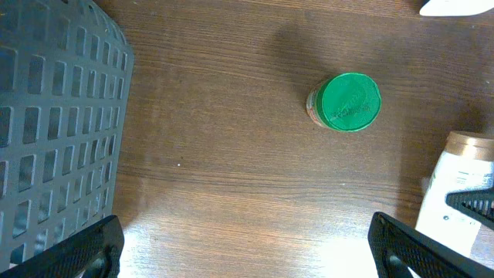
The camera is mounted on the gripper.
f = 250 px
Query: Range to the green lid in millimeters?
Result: 277 mm
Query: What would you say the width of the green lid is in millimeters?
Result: 70 mm
